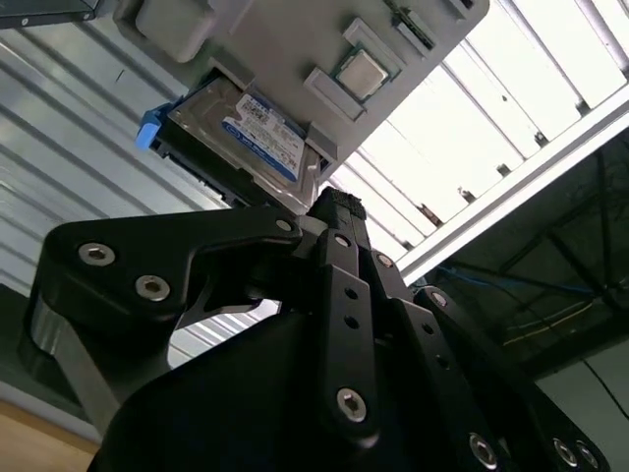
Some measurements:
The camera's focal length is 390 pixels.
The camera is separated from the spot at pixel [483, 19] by 29.8 centimeters.
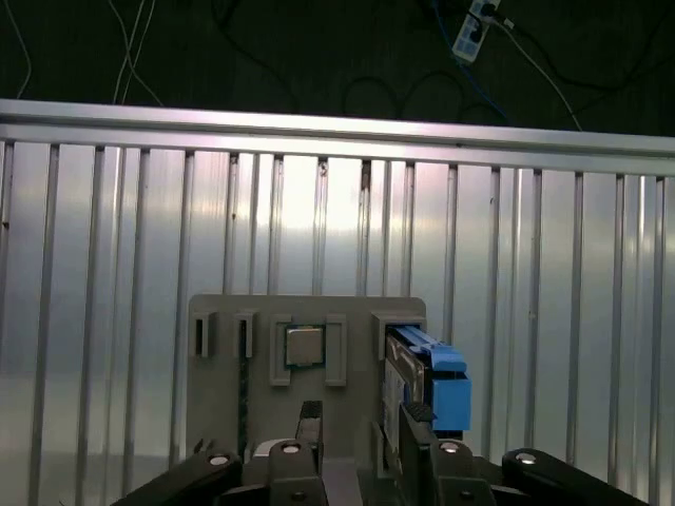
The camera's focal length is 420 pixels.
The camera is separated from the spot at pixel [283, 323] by 35.6 centimeters.
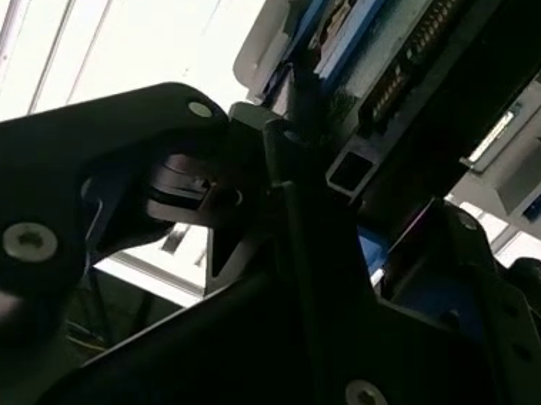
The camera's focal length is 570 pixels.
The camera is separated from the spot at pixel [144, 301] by 140.1 centimeters.
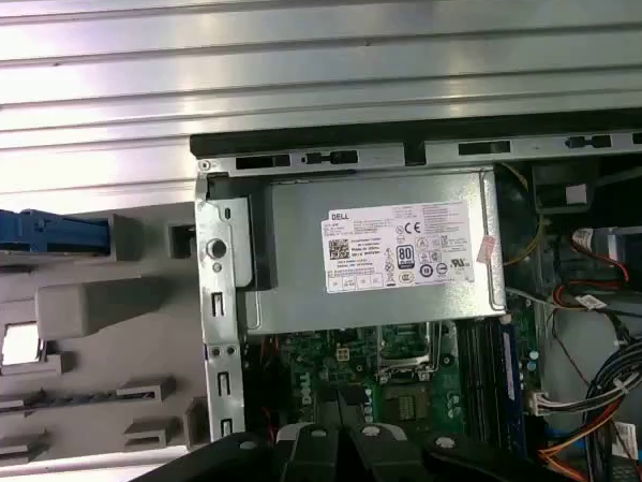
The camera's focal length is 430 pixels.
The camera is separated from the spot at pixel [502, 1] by 39.3 centimeters.
